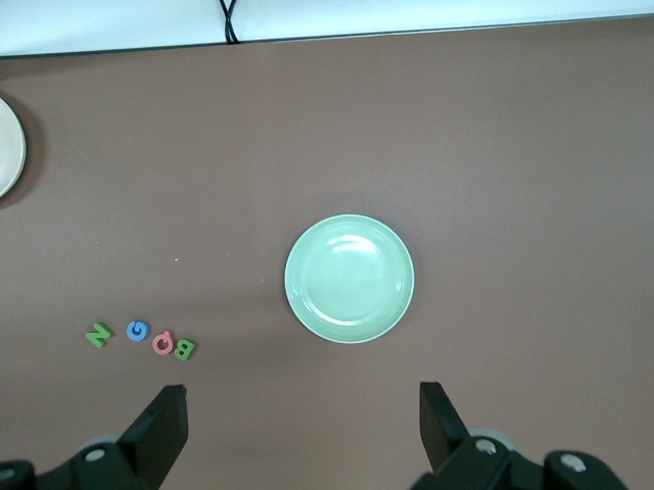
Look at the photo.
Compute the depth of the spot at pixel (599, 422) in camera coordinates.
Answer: 62.5 cm
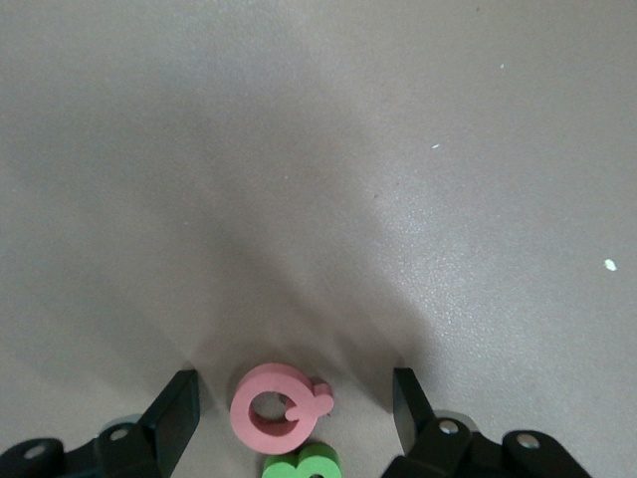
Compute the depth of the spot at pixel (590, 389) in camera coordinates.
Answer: 14.9 cm
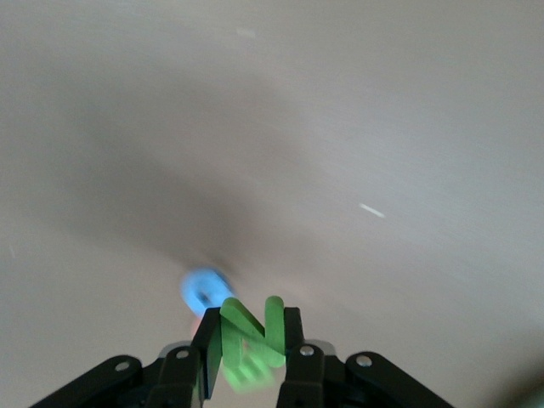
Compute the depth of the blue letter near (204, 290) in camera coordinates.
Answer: 22.2 cm
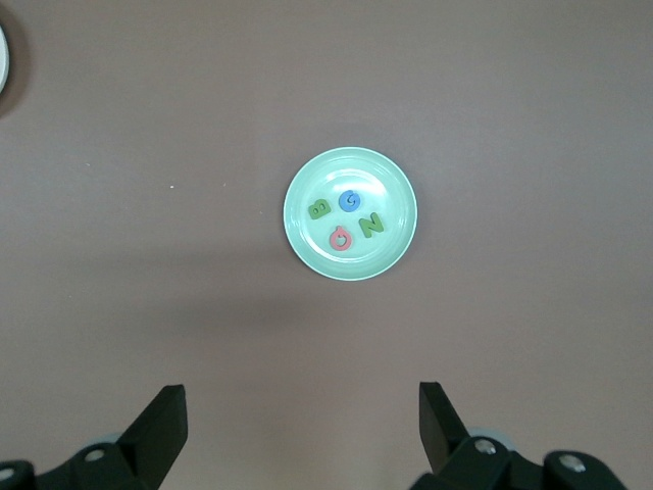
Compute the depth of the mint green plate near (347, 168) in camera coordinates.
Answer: 59.6 cm
